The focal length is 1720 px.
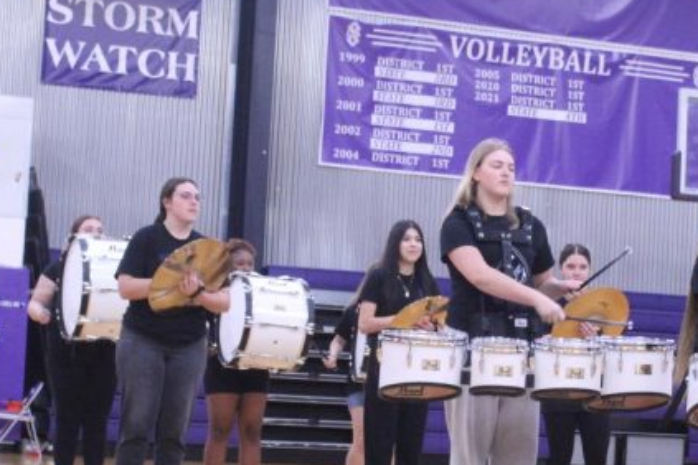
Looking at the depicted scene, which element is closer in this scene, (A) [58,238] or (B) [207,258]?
(B) [207,258]

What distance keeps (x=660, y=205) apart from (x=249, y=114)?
5.58 m

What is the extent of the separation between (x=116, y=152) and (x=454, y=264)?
1299 cm

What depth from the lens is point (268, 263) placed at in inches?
780

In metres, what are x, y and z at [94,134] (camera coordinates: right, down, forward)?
(-2.81, -1.09, 19.46)

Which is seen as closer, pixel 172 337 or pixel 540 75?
pixel 172 337

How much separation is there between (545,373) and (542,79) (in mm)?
14425

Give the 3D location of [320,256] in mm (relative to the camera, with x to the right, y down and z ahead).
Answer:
(-326, 281, 20275)

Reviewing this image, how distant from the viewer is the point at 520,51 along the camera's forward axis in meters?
21.0

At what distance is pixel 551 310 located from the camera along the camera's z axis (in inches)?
255

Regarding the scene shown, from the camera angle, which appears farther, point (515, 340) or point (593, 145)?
point (593, 145)

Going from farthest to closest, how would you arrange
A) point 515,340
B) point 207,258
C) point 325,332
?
point 325,332 → point 207,258 → point 515,340

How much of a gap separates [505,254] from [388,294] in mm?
2584

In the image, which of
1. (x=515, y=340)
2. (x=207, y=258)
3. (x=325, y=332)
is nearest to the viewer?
(x=515, y=340)

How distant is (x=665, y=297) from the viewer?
20.4 m

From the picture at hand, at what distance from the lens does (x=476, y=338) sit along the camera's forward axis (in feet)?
22.4

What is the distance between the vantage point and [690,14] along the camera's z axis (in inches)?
859

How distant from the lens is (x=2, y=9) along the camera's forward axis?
63.0 feet

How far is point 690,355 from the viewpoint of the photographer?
7741 millimetres

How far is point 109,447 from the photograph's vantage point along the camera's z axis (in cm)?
1812

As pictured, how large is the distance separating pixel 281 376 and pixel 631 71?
6.05 m

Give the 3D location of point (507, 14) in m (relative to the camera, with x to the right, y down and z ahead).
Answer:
(1.93, -2.67, 21.01)

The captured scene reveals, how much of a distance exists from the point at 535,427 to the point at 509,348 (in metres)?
0.46
